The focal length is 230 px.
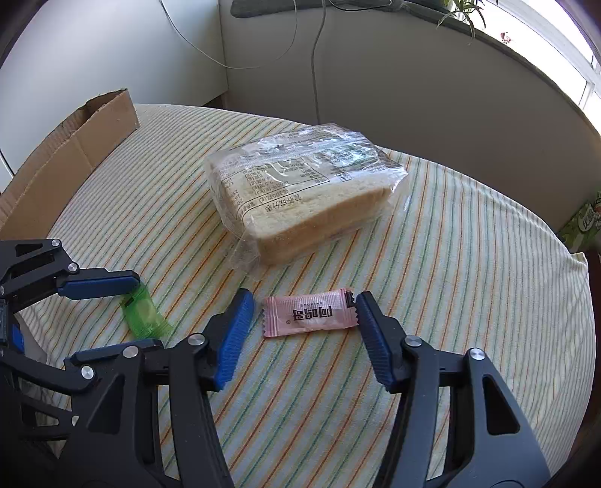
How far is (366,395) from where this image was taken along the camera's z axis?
0.093 meters

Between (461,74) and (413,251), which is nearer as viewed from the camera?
(413,251)

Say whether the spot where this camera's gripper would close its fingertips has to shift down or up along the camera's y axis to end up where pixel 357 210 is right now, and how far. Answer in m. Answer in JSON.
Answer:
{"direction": "up", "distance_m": 0.052}

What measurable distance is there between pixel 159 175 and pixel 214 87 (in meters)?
0.541

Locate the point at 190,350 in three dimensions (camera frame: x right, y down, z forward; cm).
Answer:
(-3.9, 4.0, 6.8)

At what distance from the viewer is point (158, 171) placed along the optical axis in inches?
7.16

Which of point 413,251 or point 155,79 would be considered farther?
point 155,79

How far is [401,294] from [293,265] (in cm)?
6.6

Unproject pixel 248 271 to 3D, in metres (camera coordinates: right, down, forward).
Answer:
(-0.029, 0.019, 0.122)

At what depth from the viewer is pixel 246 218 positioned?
0.113m

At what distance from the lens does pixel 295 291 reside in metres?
0.127

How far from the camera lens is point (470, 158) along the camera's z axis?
0.435 meters

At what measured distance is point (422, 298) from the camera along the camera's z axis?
0.399 feet

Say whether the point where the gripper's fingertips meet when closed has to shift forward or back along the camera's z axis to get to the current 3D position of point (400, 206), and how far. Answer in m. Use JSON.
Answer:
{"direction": "forward", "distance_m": 0.031}

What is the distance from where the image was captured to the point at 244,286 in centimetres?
12.7

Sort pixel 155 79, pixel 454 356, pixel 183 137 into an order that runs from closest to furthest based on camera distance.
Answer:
pixel 454 356, pixel 183 137, pixel 155 79

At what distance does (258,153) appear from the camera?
13.6 centimetres

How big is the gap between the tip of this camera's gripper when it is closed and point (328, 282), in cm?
1.8

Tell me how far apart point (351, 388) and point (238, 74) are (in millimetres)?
731

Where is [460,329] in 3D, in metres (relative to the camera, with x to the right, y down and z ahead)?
(0.096, 0.056, 0.109)

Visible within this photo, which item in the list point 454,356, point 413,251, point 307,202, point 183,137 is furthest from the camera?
point 183,137

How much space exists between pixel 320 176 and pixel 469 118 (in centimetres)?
50.0

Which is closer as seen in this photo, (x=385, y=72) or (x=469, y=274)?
(x=469, y=274)

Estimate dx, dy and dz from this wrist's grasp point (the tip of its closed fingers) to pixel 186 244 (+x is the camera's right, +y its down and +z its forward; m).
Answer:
(-0.078, -0.032, 0.012)

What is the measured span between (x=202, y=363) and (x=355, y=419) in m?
0.078

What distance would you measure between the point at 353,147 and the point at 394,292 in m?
0.094

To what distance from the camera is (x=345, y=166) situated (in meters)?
0.126
